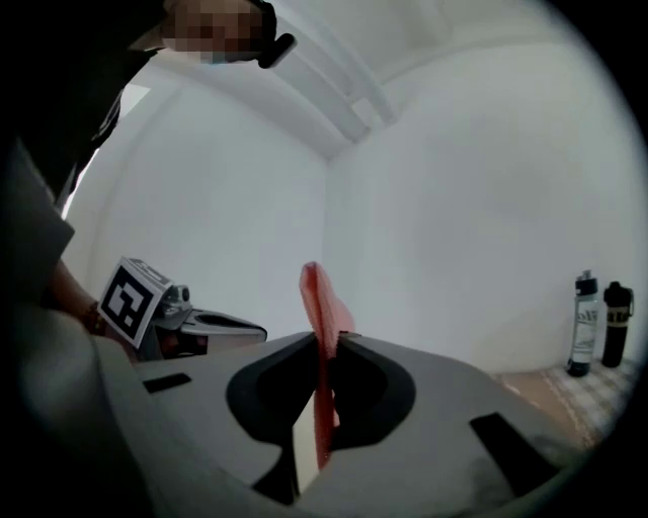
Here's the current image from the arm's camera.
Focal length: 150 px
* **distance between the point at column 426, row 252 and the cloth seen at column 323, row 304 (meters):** 0.506
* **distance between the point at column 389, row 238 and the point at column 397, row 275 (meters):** 0.150
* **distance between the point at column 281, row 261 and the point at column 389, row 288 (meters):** 0.461
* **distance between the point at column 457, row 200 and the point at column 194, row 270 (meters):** 0.918
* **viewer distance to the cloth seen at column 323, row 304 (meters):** 0.104
